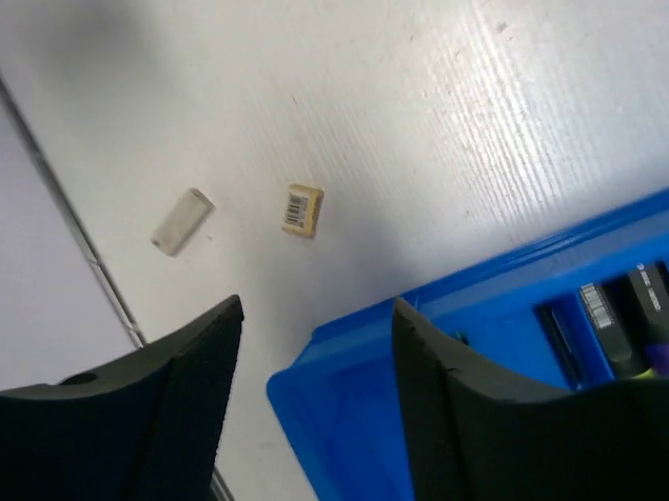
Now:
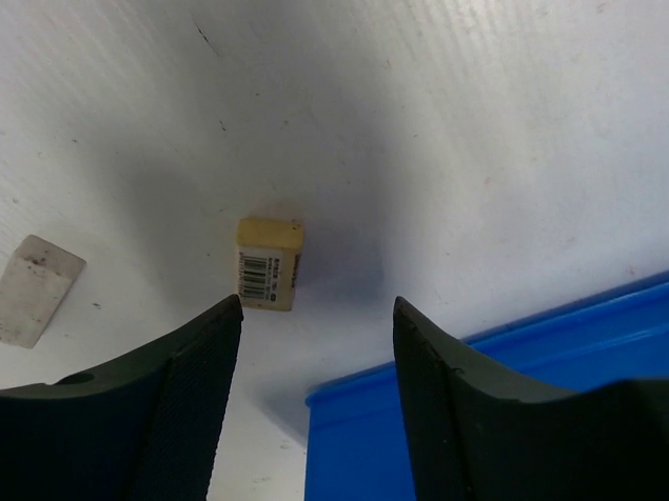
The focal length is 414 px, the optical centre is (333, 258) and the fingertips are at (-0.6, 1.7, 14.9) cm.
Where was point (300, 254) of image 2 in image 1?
[321, 198]
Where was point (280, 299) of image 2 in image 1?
[306, 226]
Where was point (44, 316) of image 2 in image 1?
[186, 233]
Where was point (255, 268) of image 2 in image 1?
[294, 202]
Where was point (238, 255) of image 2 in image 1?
[288, 194]
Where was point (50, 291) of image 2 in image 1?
[195, 214]
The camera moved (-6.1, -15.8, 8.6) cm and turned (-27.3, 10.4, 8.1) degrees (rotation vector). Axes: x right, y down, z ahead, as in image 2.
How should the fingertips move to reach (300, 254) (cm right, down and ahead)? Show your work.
Match in image 1: (321, 198)
Lens distortion: small
Corrected for the turn = (321, 198) rotated by (27.3, -10.4, -8.1) degrees = (205, -34)
Disparity in y = -34 − 254 = -288 px
Pixels from centre = -34 − 258 = -292 px
Depth = (focal length × move down − pixels from centre × move ahead) ÷ disparity = (414 × (-15.8) − (-292) × 8.6) ÷ (-288) = (-6541.2 − (-2511.2)) ÷ (-288) = -4030 ÷ (-288) = 14.0 cm
Right of the camera = (x − centre x) × depth ÷ focal length = (300 − 333) × 14.0 ÷ 414 = -1.1 cm
Down from the camera = (y − centre y) × depth ÷ focal length = (254 − 258) × 14.0 ÷ 414 = -0.1 cm
From the fingertips = (right, down, depth) − fingertips = (-1.1, -0.1, 14.0) − (-0.6, 1.7, 14.9) = (-0.5, -1.8, -0.9) cm
Between the fingers? no
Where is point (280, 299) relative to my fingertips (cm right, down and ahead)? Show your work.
Match in image 1: (306, 226)
Lens distortion: small
Corrected for the turn = (306, 226) rotated by (27.3, -10.4, -8.1) degrees = (195, 9)
Disparity in y = 9 − 299 = -290 px
Pixels from centre = 9 − 258 = -249 px
Depth = (focal length × move down − pixels from centre × move ahead) ÷ disparity = (414 × (-15.8) − (-249) × 8.6) ÷ (-290) = (-6541.2 − (-2141.4)) ÷ (-290) = -4399.8 ÷ (-290) = 15.2 cm
Right of the camera = (x − centre x) × depth ÷ focal length = (280 − 333) × 15.2 ÷ 414 = -1.9 cm
Down from the camera = (y − centre y) × depth ÷ focal length = (299 − 258) × 15.2 ÷ 414 = 1.5 cm
From the fingertips = (right, down, depth) − fingertips = (-1.9, 1.5, 15.2) − (-0.6, 1.7, 14.9) = (-1.3, -0.2, 0.3) cm
Between the fingers? yes
